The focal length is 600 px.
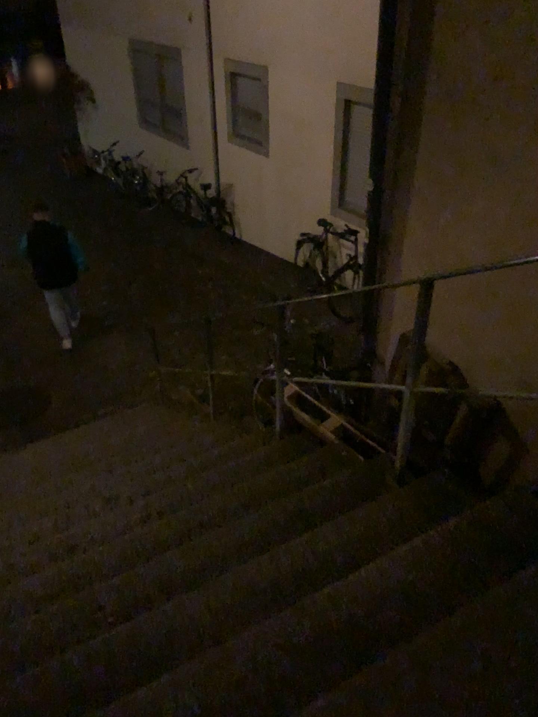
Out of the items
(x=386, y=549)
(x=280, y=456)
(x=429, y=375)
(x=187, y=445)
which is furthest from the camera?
(x=429, y=375)

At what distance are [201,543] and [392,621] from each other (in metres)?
0.91

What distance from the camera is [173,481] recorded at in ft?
10.3

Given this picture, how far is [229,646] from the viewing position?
4.96 ft

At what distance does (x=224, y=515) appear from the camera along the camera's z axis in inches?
98.4

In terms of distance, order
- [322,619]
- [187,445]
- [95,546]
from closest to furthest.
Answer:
[322,619], [95,546], [187,445]

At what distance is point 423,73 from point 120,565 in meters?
3.05

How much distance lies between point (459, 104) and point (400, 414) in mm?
2002

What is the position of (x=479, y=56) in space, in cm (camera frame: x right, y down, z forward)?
(109, -153, 310)

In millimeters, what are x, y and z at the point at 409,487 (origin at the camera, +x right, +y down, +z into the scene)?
(523, 506, 2219)

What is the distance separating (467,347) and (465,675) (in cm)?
274

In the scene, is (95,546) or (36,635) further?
(95,546)

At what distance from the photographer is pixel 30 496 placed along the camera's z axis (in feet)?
11.8

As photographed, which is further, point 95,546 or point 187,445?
point 187,445

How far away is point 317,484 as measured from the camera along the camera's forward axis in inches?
98.6

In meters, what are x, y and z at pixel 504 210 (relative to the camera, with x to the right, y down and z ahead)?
(1.28, -0.76, 3.24)

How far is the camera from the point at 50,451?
461 cm

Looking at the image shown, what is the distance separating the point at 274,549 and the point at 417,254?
2.46 metres

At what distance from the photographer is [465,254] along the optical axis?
3.56 metres

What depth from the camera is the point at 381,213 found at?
12.6 ft

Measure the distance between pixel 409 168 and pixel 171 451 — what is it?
232 cm

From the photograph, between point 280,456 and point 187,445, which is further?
point 187,445

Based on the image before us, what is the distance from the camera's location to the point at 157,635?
5.67 ft
